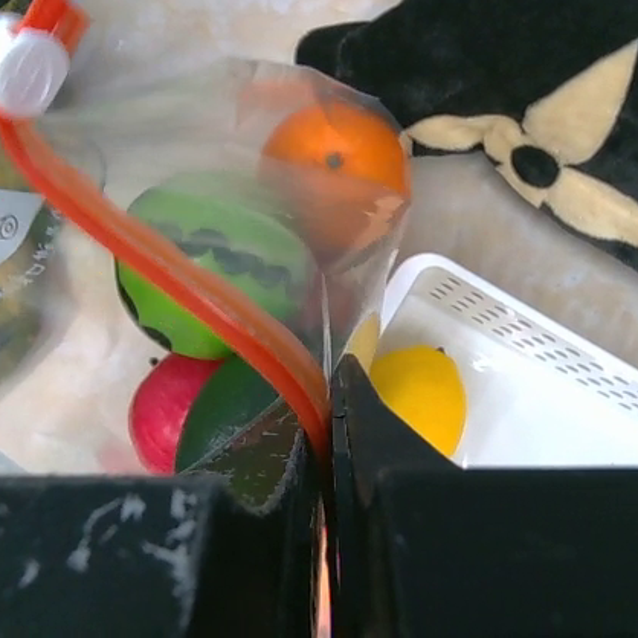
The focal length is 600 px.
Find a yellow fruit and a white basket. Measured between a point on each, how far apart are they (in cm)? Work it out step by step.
Yellow fruit: pixel (415, 379), depth ≈ 32.7 cm
White basket: pixel (554, 400), depth ≈ 38.5 cm
Offset across the image ≈ 9.9 cm
Depth offset = 38.5 − 32.7 = 5.8 cm
Straight-line distance = √(offset across the image² + depth offset²) = √(9.9² + 5.8²) = 11.5 cm
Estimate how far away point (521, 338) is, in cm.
34.8
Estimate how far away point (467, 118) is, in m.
0.33
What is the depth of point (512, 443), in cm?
38.0
